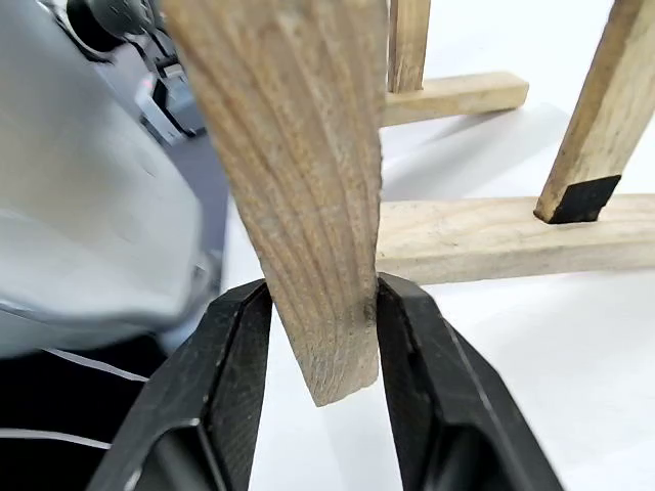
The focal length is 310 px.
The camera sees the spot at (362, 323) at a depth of 0.09 m.
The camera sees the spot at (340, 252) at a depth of 0.07 m.
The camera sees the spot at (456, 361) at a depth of 0.06 m.
